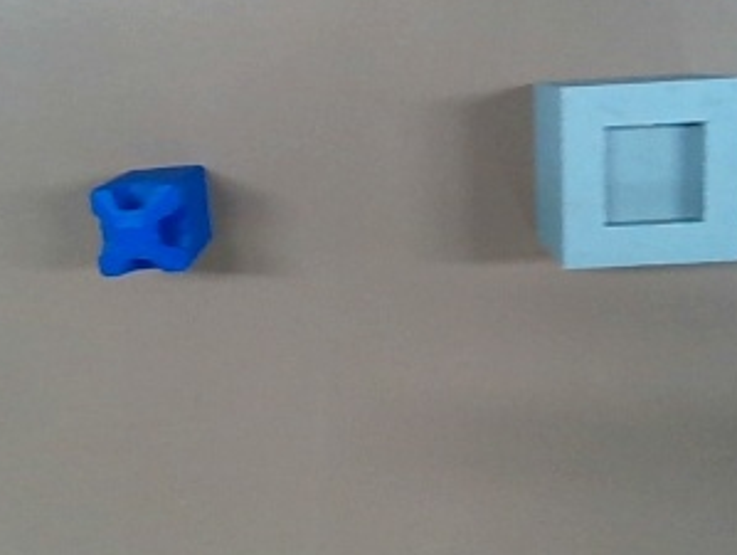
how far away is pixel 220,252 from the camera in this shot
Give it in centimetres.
Approx. 55.5 centimetres

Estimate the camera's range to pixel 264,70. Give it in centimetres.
Approx. 53.1 centimetres

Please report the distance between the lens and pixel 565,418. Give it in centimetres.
Approx. 58.1 centimetres

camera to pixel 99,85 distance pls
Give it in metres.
Approx. 0.532 metres

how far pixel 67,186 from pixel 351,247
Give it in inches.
Approx. 6.7 inches

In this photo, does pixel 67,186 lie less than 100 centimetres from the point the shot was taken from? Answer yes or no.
Yes

